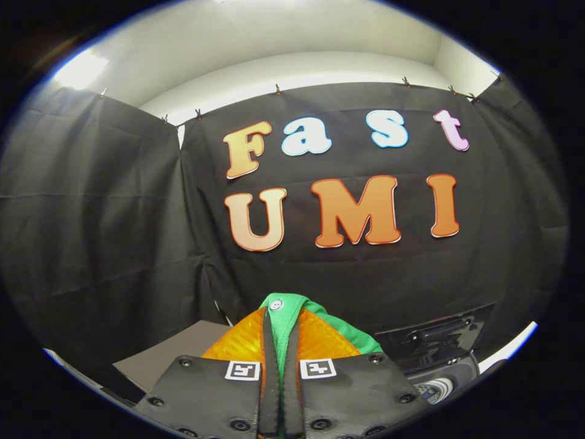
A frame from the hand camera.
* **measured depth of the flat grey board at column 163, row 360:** 9.1 inches
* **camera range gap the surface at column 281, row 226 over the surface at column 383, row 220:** 5.5 inches
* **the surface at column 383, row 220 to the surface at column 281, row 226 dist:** 18.4 inches
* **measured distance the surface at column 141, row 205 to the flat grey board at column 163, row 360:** 34.4 inches
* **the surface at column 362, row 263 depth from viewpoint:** 32.8 inches
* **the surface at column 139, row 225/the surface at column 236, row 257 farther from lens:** The surface at column 236, row 257
